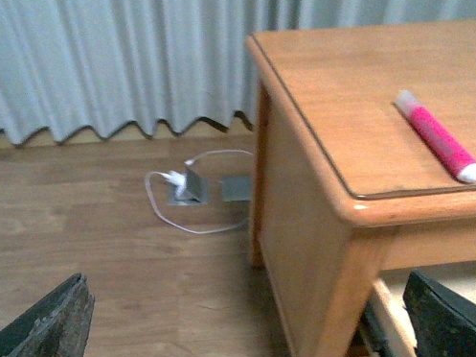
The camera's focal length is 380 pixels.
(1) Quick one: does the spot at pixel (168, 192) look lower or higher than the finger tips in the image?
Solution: higher
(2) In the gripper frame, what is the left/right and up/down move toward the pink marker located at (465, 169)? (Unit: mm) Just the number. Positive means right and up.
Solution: 183, -46
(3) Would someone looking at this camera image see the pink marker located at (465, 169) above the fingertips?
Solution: yes
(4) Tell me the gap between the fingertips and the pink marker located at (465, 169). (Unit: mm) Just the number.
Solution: 262
